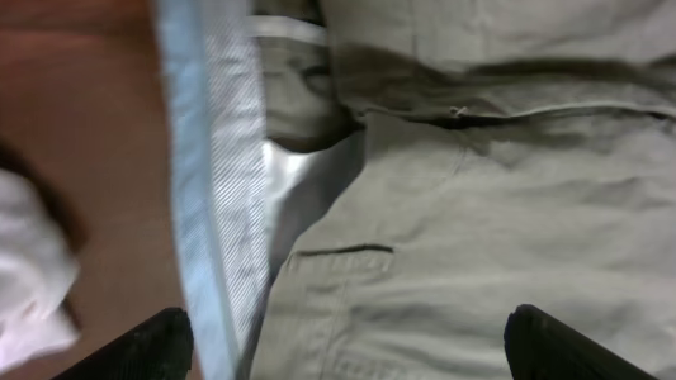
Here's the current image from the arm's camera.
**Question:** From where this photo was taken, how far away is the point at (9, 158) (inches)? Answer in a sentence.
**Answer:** The z-distance from the camera to the point at (9, 158) is 6.7 in.

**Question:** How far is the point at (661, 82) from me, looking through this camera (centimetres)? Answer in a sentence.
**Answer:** The range from the camera to the point at (661, 82) is 20.7 cm.

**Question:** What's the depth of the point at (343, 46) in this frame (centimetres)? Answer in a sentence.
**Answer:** The point at (343, 46) is at a depth of 17.8 cm.

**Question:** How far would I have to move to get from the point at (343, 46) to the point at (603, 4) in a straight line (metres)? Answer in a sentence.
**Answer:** The actual distance between the point at (343, 46) and the point at (603, 4) is close to 0.128 m.

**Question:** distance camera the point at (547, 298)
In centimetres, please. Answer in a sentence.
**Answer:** The point at (547, 298) lies at roughly 23.5 cm from the camera.

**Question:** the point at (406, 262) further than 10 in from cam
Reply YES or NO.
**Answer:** NO.

